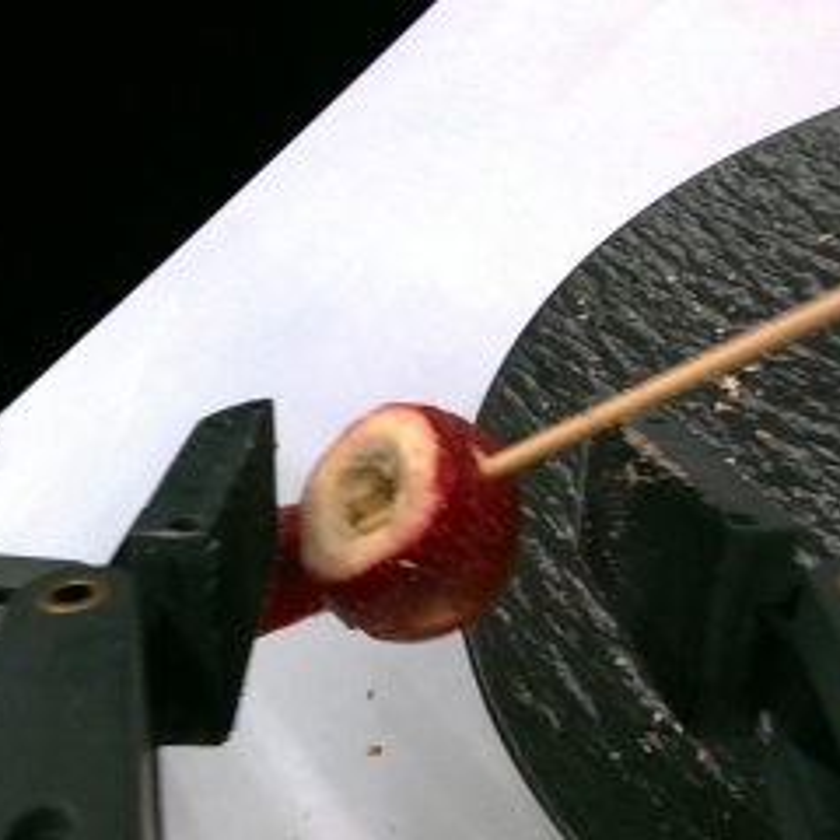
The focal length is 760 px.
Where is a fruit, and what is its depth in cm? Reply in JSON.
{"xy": [411, 523], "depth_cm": 8.6}
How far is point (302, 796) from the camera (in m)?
0.186
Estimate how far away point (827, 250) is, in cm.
18.3
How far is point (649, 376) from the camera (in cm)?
19.0
